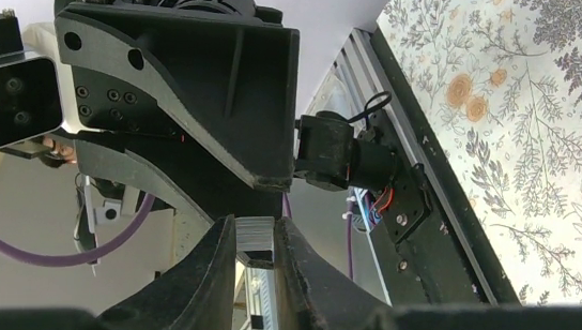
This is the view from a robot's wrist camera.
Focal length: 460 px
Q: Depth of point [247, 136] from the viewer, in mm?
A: 159 mm
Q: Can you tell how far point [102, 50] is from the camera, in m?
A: 0.183 m
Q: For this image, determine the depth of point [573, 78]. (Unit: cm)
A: 41.7 cm
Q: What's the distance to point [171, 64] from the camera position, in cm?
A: 19.1 cm
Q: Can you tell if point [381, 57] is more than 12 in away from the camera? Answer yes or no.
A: yes
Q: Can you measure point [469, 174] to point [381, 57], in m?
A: 0.288 m
